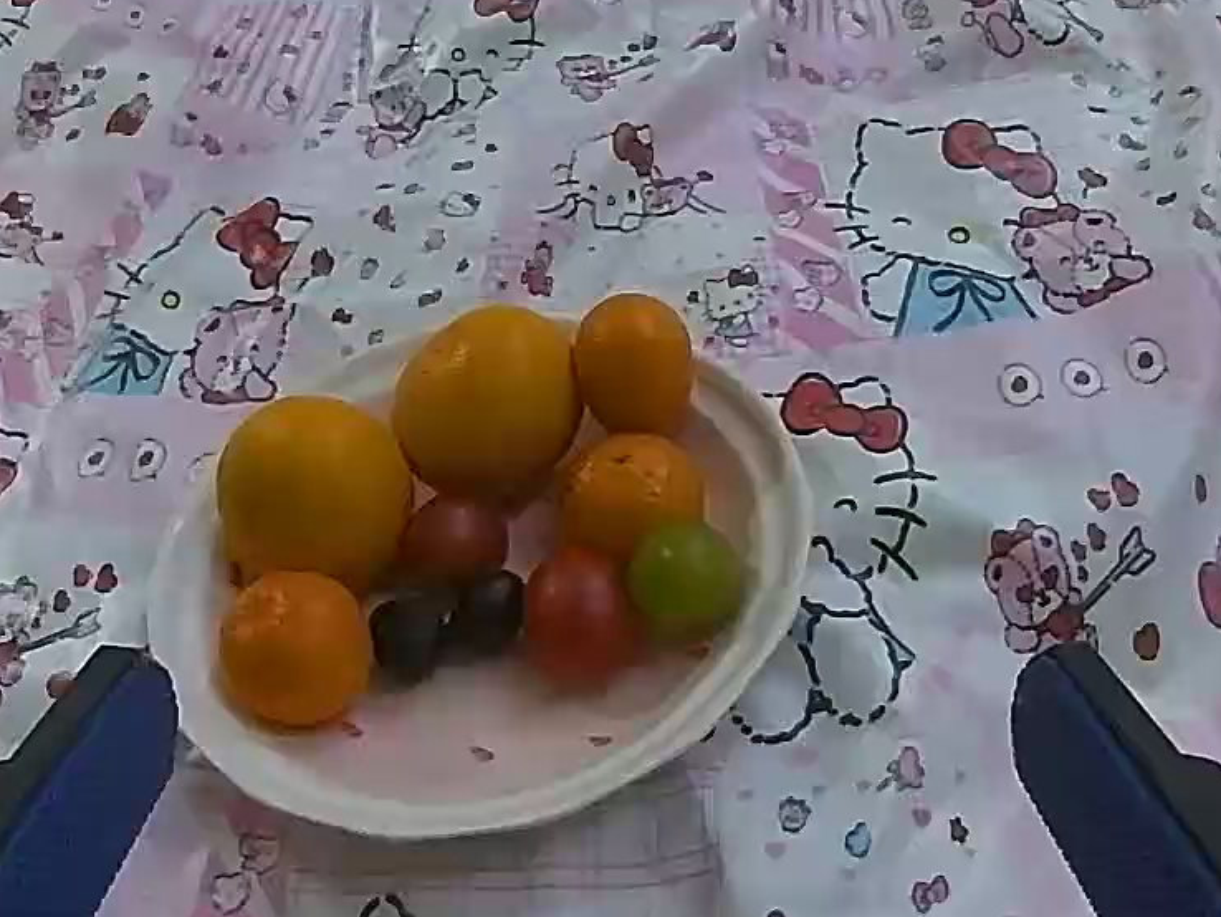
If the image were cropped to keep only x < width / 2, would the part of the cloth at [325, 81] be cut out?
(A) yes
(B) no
(B)
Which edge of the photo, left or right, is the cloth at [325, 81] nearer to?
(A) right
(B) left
(B)
